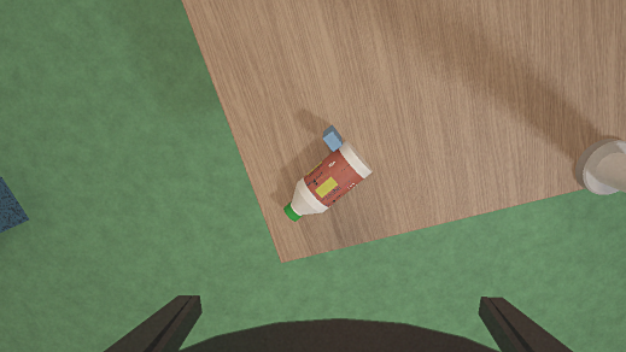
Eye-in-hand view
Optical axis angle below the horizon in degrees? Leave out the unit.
73
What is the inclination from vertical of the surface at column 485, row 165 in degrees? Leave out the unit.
90
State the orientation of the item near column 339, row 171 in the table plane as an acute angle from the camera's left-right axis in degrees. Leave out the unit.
43
